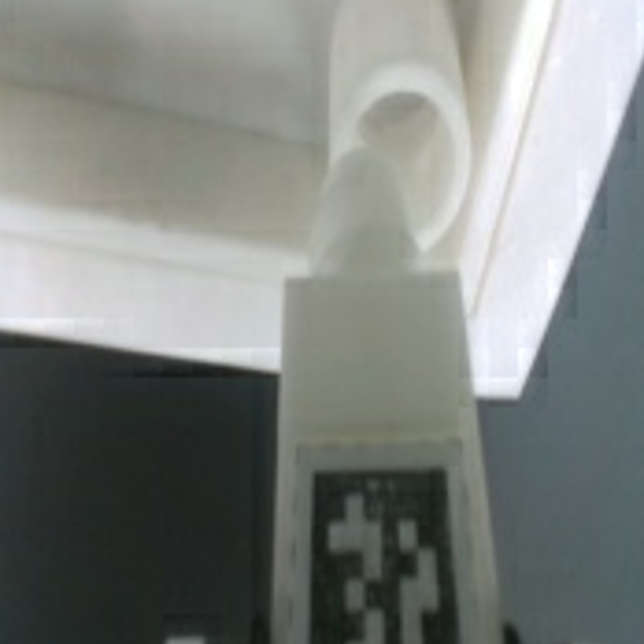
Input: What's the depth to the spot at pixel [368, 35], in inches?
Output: 5.2 inches
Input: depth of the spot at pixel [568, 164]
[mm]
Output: 133 millimetres
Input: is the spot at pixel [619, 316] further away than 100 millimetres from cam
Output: yes
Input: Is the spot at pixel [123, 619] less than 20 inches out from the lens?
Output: yes
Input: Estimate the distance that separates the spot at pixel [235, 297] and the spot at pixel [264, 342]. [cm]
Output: 1.2 centimetres
